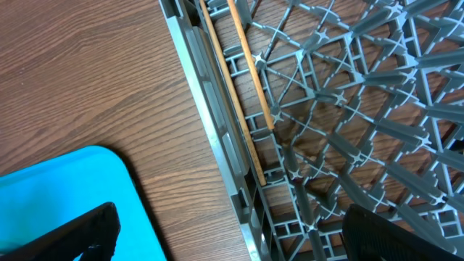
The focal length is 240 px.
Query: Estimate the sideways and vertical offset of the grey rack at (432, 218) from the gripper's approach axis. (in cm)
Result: It's 23.5 centimeters right and 13.6 centimeters down.
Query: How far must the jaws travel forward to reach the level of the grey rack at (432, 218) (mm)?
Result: 134 millimeters ahead.
